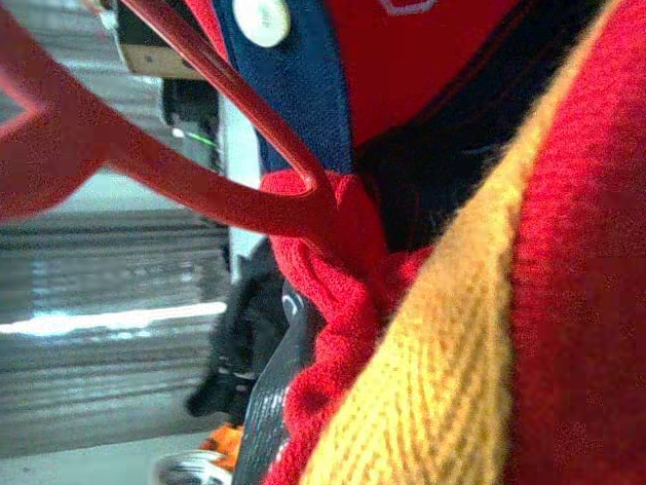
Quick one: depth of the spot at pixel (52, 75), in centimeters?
6.2 cm
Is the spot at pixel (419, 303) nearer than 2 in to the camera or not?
no
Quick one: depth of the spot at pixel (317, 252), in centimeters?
7.8 cm
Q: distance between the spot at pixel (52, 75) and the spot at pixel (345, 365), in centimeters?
6.3 cm
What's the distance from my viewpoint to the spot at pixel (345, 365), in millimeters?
67 mm
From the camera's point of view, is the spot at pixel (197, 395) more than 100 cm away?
no
